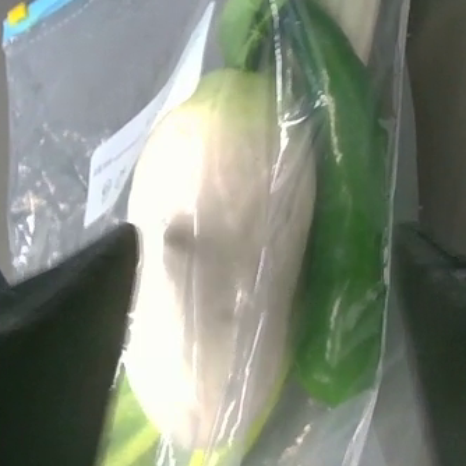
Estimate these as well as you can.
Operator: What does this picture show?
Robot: A close-up of a clear plastic bag holding a pale white, radish-like vegetable and a long green one, with dark gripper fingers on either side.
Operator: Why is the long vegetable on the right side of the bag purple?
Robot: It isn't purple; it's green.
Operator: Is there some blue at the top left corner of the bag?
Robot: Yes, there is.
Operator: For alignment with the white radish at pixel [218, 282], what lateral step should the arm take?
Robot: left: 0.013 metres
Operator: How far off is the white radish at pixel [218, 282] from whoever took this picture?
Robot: 0.151 metres
